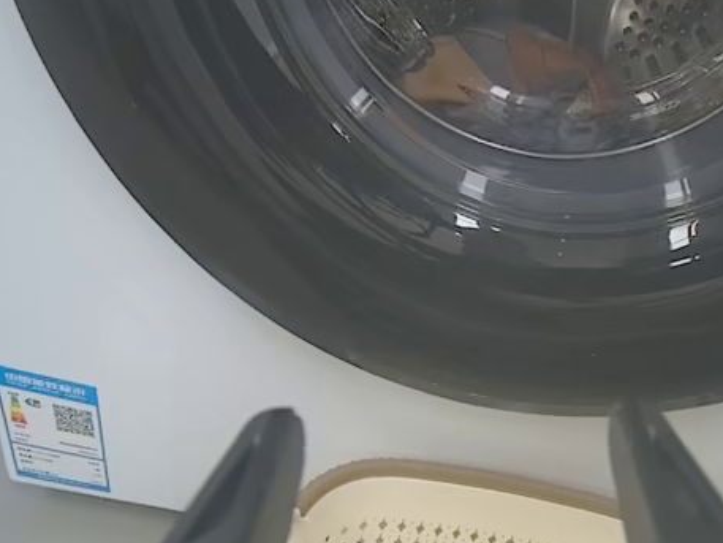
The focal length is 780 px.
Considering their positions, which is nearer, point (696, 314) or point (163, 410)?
point (696, 314)

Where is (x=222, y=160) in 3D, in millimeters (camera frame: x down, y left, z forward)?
(-49, 61, 362)

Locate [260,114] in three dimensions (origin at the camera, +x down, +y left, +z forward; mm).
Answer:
(-69, 44, 359)

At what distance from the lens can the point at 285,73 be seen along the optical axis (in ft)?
1.191

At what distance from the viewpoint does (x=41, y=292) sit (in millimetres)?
460

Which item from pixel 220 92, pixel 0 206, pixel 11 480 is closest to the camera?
pixel 220 92

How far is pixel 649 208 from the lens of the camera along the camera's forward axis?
37.0 cm

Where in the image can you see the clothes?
(508, 68)

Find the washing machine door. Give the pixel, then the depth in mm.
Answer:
(98, 135), 363 mm

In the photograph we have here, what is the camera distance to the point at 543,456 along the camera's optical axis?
1.542 feet

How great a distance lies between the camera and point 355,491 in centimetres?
46.8

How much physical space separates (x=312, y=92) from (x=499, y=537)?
11.88 inches

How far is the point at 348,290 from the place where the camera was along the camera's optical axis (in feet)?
1.260

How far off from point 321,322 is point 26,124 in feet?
0.559

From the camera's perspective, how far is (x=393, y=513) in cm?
48.1

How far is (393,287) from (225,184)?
92 mm

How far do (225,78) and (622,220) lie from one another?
198 millimetres

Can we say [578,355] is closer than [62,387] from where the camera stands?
Yes

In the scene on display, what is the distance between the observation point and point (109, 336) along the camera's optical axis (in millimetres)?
470
